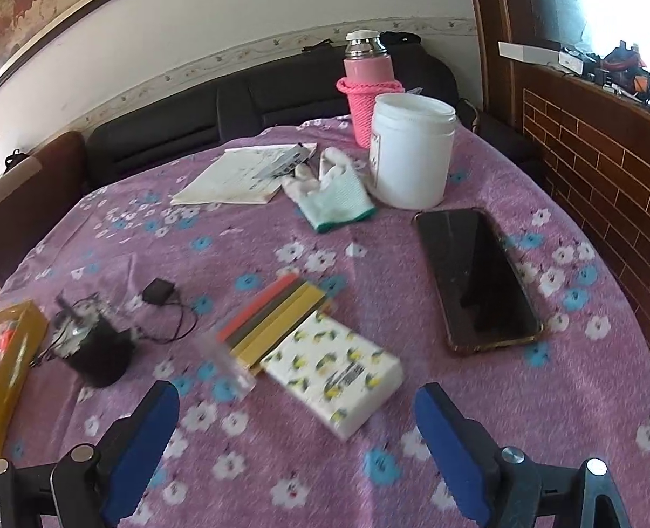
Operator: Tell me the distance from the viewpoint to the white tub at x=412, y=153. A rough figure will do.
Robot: Approximately 12 inches.
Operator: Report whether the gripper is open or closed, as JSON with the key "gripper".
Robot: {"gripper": "open"}
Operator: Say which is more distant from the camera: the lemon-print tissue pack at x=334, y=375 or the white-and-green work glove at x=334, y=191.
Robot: That's the white-and-green work glove.
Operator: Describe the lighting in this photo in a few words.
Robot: Daylit indoors, with a bright window at top right
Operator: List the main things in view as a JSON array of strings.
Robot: ["smartphone", "white tub", "pink bottle", "pink woven holder", "work glove", "sheet of paper", "lemon-print pack", "striped flat items in clear plastic", "black cylindrical object with a wire", "yellow box", "purple floral cloth", "black sofa", "gripper jaws"]
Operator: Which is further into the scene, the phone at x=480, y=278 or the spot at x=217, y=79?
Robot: The spot at x=217, y=79, by depth.
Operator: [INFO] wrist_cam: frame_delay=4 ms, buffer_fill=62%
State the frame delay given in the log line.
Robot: 4 ms
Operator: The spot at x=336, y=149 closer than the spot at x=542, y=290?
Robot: nope
